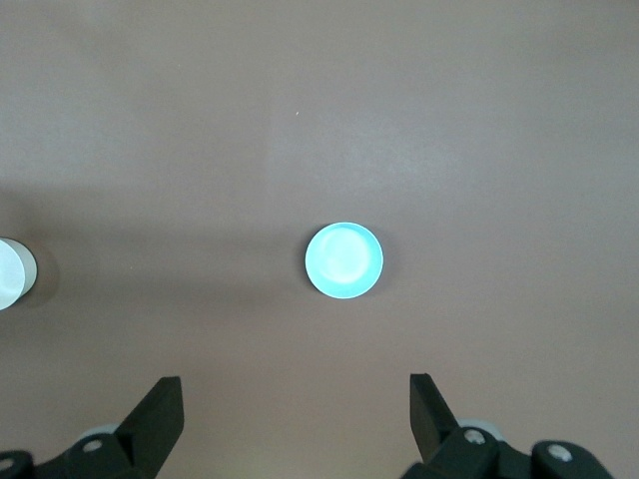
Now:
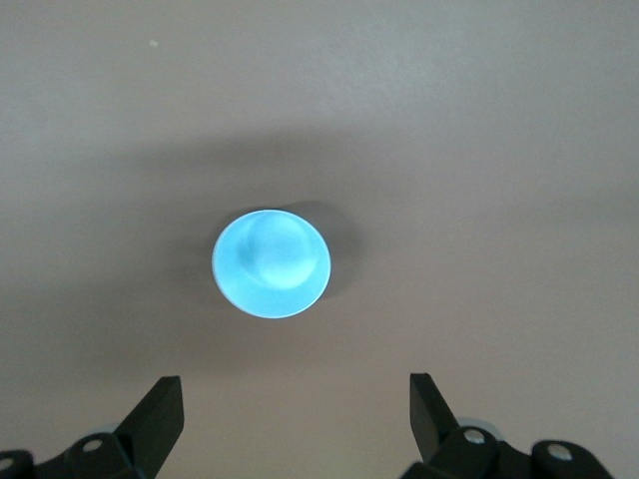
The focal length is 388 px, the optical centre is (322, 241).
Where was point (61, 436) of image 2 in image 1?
[139, 378]
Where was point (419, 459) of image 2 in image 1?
on the gripper
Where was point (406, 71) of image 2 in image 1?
[445, 157]
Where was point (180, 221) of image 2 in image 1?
[282, 224]
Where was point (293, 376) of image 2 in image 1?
[332, 354]
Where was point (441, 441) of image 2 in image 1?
on the gripper
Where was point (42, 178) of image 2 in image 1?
[199, 179]
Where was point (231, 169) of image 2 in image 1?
[325, 196]
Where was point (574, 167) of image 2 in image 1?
[540, 233]
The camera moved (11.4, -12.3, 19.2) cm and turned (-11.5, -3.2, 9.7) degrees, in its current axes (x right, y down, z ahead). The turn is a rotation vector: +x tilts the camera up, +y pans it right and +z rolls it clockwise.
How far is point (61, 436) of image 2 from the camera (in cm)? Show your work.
Same point in image 1: (139, 378)
Lens distortion: small
Corrected for the turn = (139, 378) rotated by (11.5, 3.2, -9.7) degrees = (191, 318)
Disparity in x = 191 - 61 = 130 px
Pixels from centre = 191 - 322 = -131 px
Depth = (focal length * move right - pixels from centre * move ahead) / disparity = (388 * 11.4 - (-131) * 19.2) / 130 = (4423.2 - (-2515.2)) / 130 = 6938.4 / 130 = 53.4 cm
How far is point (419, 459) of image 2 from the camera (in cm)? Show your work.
Same point in image 1: it moves with the camera, so can't triangulate
Estimated depth ~ 53.2 cm
